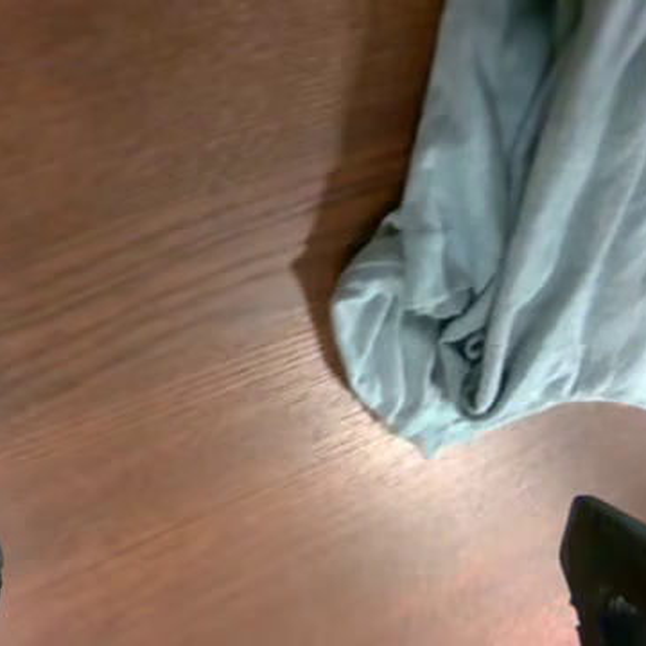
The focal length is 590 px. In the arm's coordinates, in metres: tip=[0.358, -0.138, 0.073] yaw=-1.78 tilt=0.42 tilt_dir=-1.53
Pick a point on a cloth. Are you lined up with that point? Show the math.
Cloth: pixel (589, 266)
Spot straight below the gripper: (166, 347)
Gap right in the image ≈ 0.129 m
Gap up in the image ≈ 0.019 m
Image right, in the arm's axes = (cos(yaw), sin(yaw)) = (cos(-1.78), sin(-1.78)) = (-0.208, -0.978)
Image up, in the arm's axes = (-sin(yaw), cos(yaw)) = (0.978, -0.208)
Move = gap right × image right + gap up × image up = 0.129 × (-0.208, -0.978) + 0.019 × (0.978, -0.208) = (-0.008, -0.130) m
Goal = tip + move = (0.358, -0.138) + (-0.008, -0.130) = (0.350, -0.268) m
Distance to move = √((-0.008)² + (-0.130)²) = 0.130 m
Lined up (within 0.02 m)? 0.130 ≥ 0.02, so no
